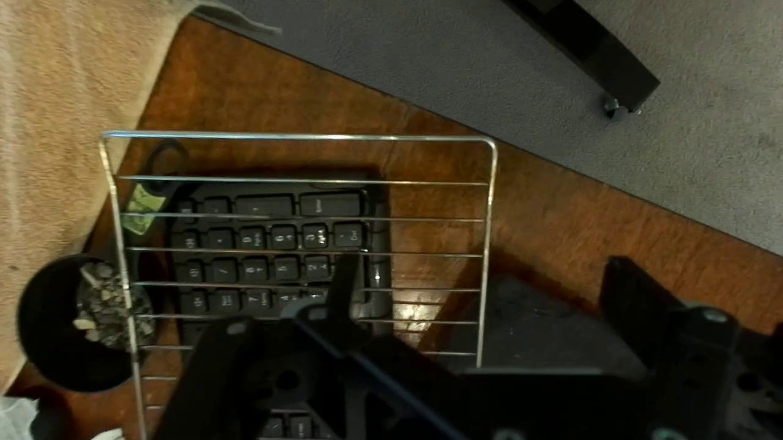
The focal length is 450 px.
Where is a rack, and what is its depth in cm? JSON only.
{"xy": [408, 321], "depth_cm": 29.9}
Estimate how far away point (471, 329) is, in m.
0.291
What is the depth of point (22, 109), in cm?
28.0
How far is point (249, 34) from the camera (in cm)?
27.4
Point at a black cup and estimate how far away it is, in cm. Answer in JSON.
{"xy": [88, 367], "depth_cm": 29.2}
